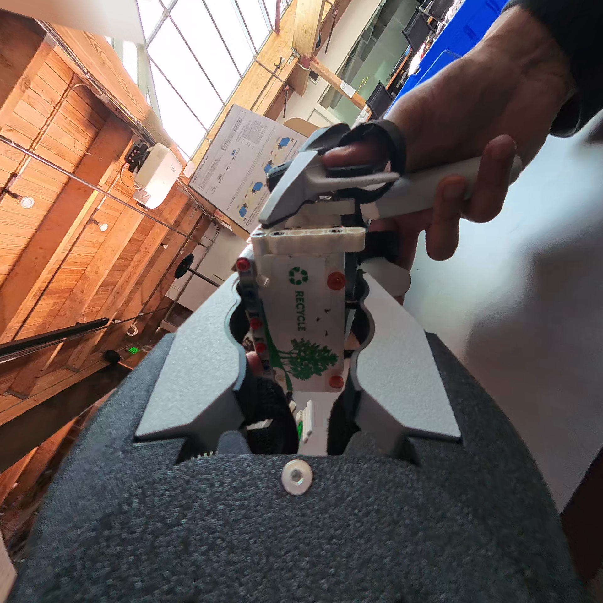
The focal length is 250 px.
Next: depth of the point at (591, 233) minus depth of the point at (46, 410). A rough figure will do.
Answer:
-4.18 m
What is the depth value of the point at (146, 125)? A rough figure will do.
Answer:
2.91 m
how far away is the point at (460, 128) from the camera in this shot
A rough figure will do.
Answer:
0.16 m
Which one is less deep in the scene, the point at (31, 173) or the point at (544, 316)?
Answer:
the point at (544, 316)
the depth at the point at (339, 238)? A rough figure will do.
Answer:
0.10 m
